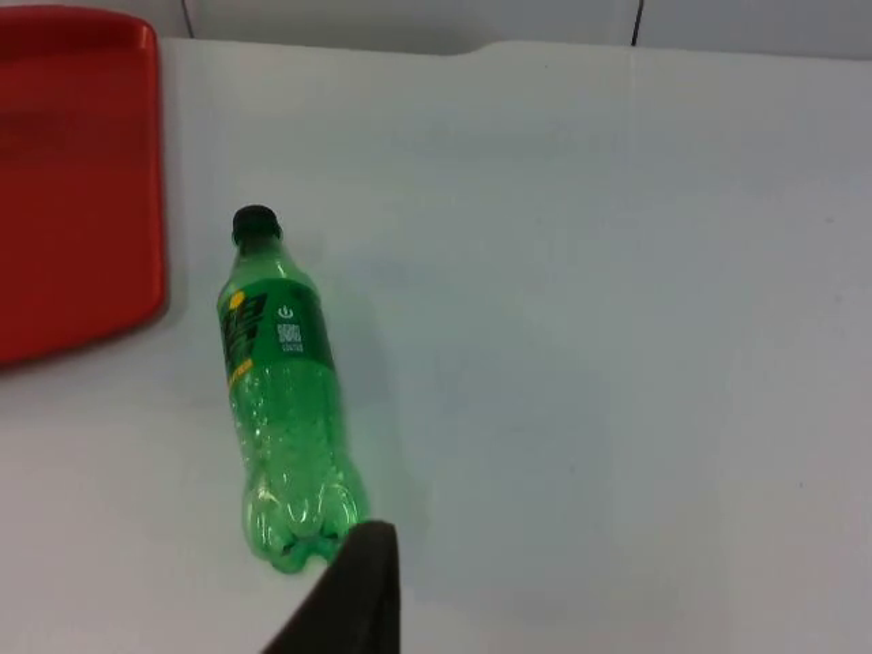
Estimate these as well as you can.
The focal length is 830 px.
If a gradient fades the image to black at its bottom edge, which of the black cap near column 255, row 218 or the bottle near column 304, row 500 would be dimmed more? the bottle
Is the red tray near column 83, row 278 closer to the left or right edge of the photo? left
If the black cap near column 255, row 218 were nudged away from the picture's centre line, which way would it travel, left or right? left
